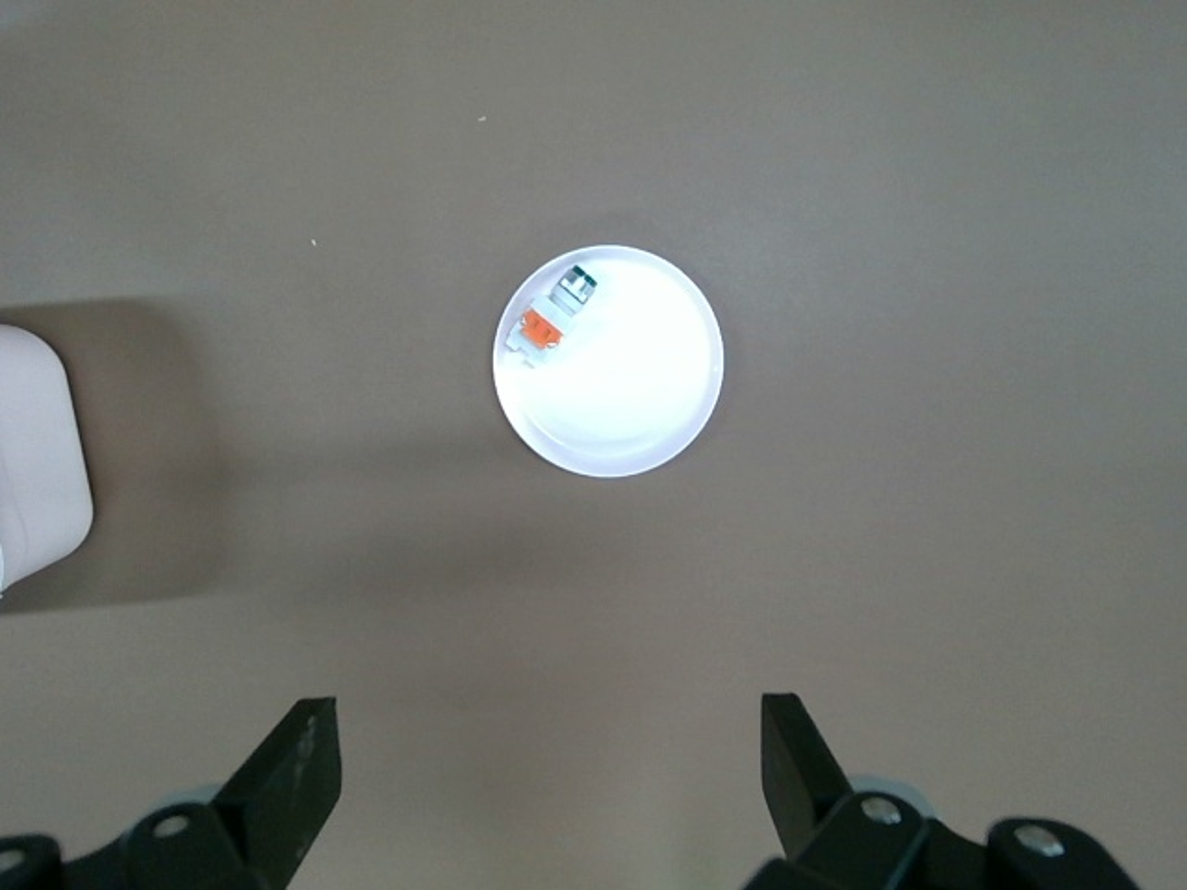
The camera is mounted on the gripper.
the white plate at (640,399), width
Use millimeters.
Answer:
About 186 mm, judging by the image.
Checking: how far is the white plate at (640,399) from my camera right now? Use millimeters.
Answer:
About 593 mm.
